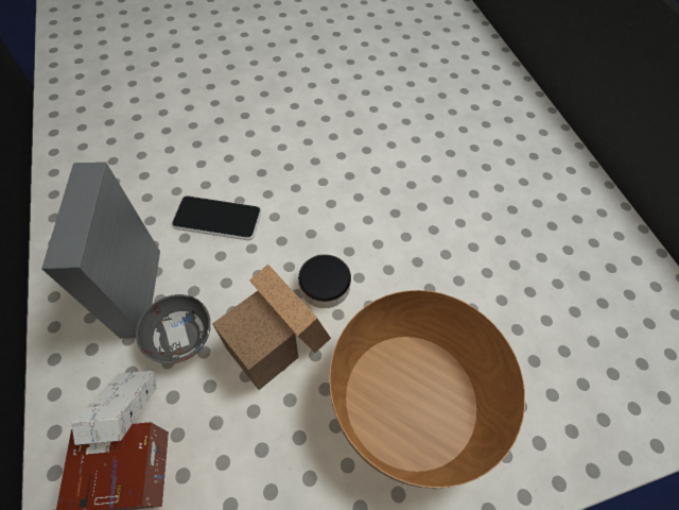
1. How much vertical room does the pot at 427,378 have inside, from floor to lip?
0.115 meters.
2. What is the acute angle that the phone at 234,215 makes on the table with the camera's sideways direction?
9°.
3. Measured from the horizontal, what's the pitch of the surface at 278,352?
89°.
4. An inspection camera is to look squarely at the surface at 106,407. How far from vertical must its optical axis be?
50°.
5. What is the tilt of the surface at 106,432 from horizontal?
40°.
